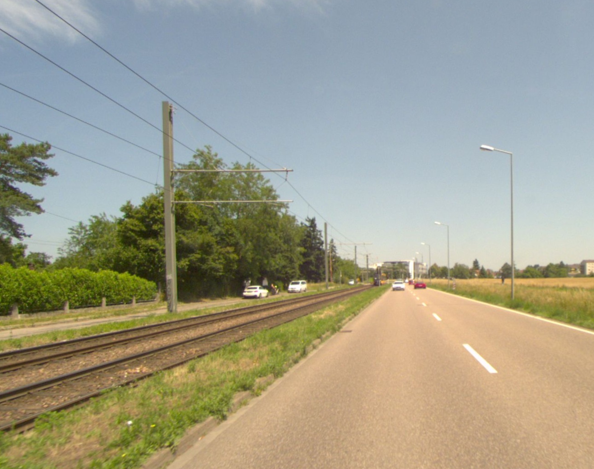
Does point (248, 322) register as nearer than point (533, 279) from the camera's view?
Yes

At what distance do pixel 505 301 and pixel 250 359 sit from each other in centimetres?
1935

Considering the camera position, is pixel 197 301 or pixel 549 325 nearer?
pixel 549 325

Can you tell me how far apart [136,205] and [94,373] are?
31189 millimetres

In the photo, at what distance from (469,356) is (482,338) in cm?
278

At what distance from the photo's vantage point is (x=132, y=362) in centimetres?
1085

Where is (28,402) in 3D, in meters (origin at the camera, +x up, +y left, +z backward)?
(-2.88, 4.32, -8.03)

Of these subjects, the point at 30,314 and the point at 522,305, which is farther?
the point at 30,314

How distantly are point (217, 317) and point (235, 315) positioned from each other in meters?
1.29

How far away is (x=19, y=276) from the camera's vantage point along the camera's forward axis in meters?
25.2

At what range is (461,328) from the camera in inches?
485

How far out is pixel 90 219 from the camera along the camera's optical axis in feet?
251

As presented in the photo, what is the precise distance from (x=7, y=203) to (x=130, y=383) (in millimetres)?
42075

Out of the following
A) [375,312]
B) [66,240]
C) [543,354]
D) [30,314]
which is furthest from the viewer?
[66,240]

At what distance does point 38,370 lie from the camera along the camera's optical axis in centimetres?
1103

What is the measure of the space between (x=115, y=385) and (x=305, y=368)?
148 inches

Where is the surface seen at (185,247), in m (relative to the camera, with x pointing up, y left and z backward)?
(-1.25, 8.48, -37.56)

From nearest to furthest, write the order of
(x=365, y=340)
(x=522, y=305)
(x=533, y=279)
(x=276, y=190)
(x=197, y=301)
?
(x=365, y=340) < (x=522, y=305) < (x=197, y=301) < (x=276, y=190) < (x=533, y=279)

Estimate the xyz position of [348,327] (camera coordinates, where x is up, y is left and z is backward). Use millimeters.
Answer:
(-3360, -1933, -14928)

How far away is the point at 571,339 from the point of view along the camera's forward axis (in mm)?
9094

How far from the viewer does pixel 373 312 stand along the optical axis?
20.8 metres

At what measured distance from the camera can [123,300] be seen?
32836mm

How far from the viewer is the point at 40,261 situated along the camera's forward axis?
60090 millimetres
